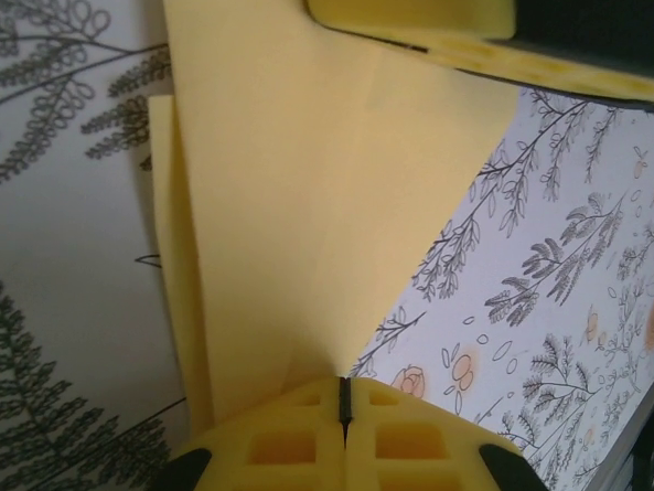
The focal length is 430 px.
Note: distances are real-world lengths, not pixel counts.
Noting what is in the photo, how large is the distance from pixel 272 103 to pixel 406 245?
0.157ft

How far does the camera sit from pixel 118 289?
0.07 m

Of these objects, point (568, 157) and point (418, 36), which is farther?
point (568, 157)

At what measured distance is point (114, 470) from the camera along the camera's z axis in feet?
0.23

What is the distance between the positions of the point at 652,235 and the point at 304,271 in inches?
8.82

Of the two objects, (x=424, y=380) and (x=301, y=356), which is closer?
(x=301, y=356)

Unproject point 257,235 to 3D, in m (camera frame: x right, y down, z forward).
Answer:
(-0.013, -0.002, 0.079)

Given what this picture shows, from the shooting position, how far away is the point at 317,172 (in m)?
0.08

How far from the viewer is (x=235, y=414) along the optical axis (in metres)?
0.08

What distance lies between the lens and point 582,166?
0.16m

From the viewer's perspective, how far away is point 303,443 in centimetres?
7.1

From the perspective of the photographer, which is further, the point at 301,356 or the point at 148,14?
the point at 301,356

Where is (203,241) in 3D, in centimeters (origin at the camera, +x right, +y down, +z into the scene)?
(-2.1, -0.1, 7.3)

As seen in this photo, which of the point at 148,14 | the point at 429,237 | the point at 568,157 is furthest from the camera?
the point at 568,157

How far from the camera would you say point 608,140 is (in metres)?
0.17

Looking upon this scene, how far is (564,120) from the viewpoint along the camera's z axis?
14.2 centimetres

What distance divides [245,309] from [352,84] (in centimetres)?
4.9

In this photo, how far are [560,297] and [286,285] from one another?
0.422 ft

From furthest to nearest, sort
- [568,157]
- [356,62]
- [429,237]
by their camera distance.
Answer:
[568,157], [429,237], [356,62]

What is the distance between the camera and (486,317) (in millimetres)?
134

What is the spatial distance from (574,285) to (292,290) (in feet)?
0.45

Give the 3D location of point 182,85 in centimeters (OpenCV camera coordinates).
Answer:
(-2.2, -2.4, 6.6)

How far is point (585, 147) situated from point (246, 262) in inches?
5.51
